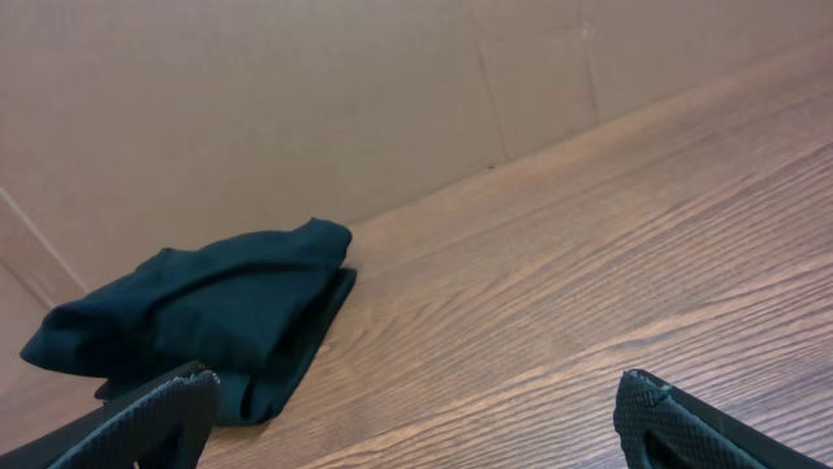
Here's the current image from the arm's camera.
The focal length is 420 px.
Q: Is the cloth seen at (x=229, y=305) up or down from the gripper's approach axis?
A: Down.
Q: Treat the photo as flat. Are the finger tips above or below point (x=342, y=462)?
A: Above.
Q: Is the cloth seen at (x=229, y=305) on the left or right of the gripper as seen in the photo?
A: Left.
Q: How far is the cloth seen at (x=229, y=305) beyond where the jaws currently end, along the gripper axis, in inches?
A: 9 inches.
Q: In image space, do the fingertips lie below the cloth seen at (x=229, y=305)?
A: Yes.
